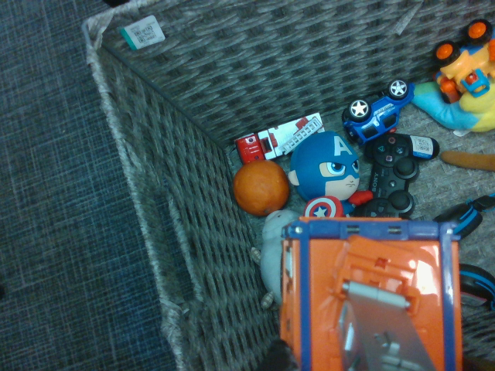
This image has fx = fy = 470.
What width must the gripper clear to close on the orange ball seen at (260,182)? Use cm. 4.4
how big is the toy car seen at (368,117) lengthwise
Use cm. 5.6
